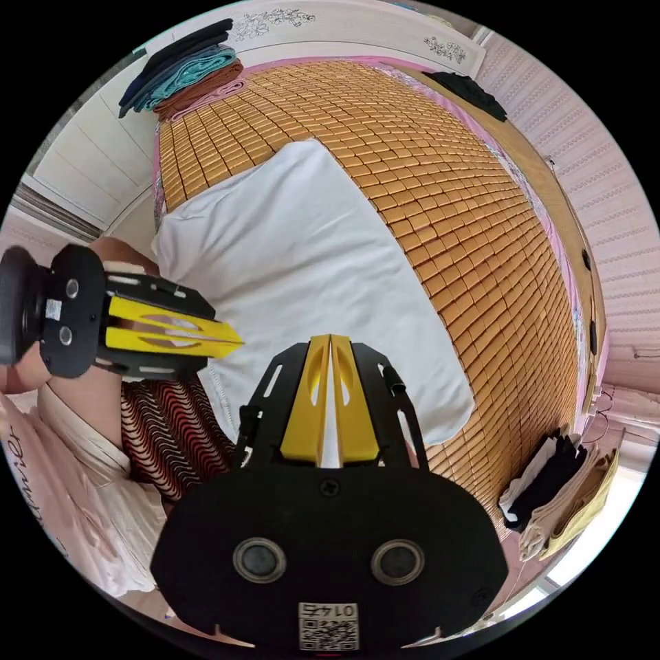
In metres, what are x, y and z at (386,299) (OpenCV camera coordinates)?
(0.071, -0.047, 0.239)

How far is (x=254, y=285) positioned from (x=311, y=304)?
0.255 ft

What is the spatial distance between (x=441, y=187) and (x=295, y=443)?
0.447 meters

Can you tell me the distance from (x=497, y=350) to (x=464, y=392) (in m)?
0.128

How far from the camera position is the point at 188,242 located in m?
0.218

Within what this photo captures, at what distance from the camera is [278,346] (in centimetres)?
23.2

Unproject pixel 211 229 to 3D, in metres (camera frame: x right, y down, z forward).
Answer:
(-0.173, -0.153, 0.221)

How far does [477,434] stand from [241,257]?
479 mm

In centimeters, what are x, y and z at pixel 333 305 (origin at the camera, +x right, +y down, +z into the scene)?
(0.3, -3.8, 24.0)

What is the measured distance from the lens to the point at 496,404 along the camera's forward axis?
268 mm

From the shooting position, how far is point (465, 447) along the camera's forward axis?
0.259m

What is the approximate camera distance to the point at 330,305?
24.0cm

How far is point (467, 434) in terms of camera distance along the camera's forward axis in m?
0.258

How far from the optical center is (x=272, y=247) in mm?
231

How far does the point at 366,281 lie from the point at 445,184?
292 mm

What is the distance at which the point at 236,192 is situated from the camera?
0.225 metres

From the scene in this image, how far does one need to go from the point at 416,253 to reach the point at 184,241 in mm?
353

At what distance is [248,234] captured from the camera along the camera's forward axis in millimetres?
228
